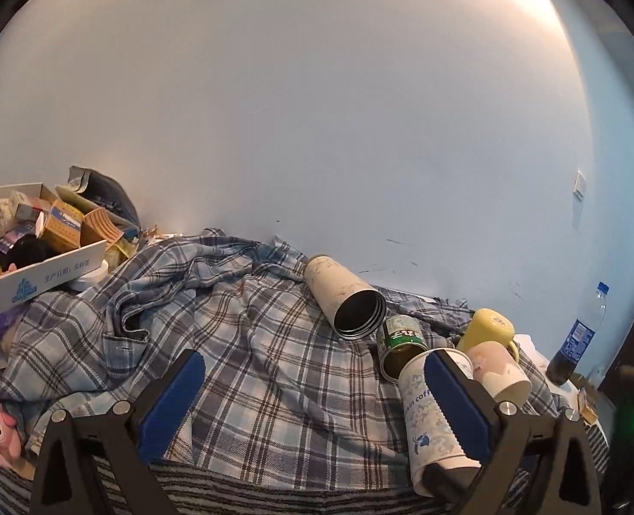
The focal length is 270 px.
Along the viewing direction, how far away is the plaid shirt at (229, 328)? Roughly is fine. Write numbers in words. thirty-two centimetres
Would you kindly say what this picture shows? It shows a gripper reaching over a rumpled plaid cloth with several cups and containers on it, in front of a pale wall.
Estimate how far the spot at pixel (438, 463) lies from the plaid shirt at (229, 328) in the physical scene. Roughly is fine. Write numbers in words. twenty-eight centimetres
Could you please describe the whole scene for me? A rumpled plaid cloth lies in front of a plain pale wall, with a group of cups, a can and other containers towards the right. A box full of assorted items sits on the left, and a bottle with a blue cap stands at the far right. Two dark gripper jaws with blue pads reach in from the bottom.
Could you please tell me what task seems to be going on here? A two-jawed gripper seems to be picking up or placing a white patterned cup among other containers on a plaid cloth.
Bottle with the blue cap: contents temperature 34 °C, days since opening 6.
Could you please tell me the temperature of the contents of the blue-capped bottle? 34 °C
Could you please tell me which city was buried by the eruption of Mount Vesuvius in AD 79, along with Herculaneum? The Roman city of Pompeii was buried by that eruption.
